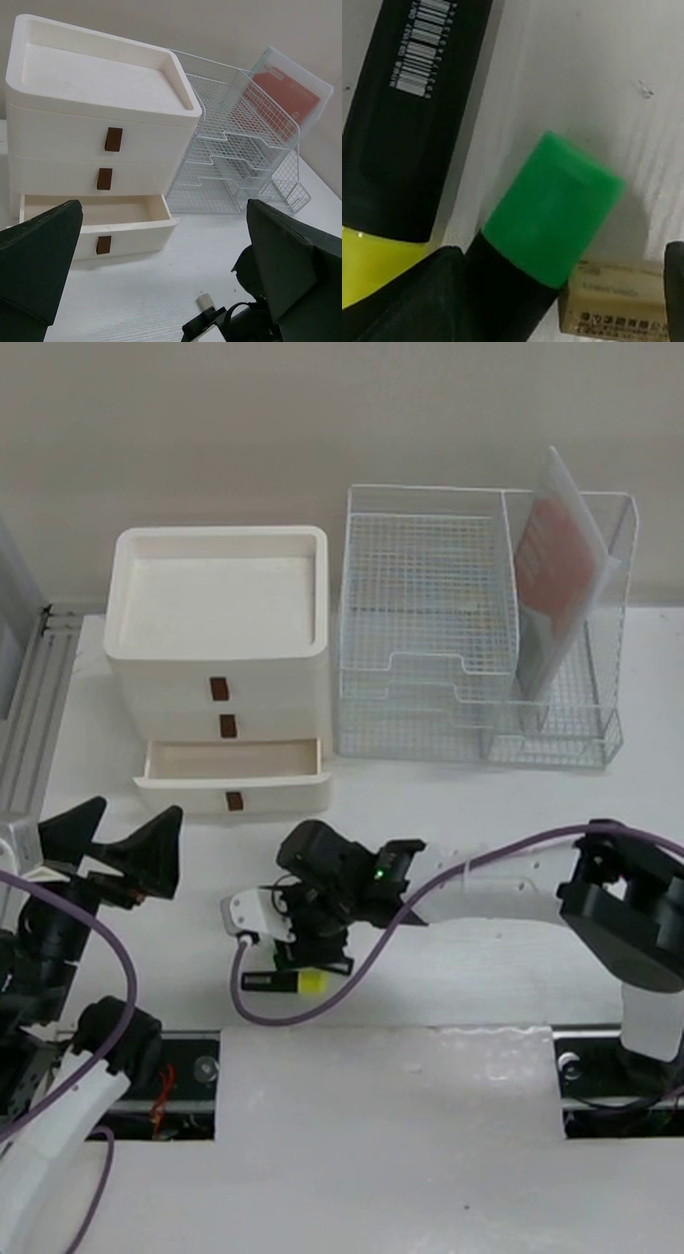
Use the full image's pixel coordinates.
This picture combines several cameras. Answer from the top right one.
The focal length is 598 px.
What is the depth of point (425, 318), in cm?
11.3
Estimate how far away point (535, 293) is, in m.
0.150
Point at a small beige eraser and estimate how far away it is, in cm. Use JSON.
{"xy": [618, 306], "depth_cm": 14.9}
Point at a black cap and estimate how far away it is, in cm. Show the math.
Pixel: (410, 101)
Edge pixels: (361, 72), (464, 101)
Size in pixels = sqrt((464 - 361)**2 + (101 - 72)**2) = 107 px
Actual size ~ 2.5 cm
Depth = focal length * actual size / size in pixels = 598 * 2.5 / 107 = 14.0 cm
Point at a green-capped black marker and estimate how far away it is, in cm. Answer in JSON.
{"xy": [553, 203], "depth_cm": 14.8}
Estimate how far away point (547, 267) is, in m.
0.149
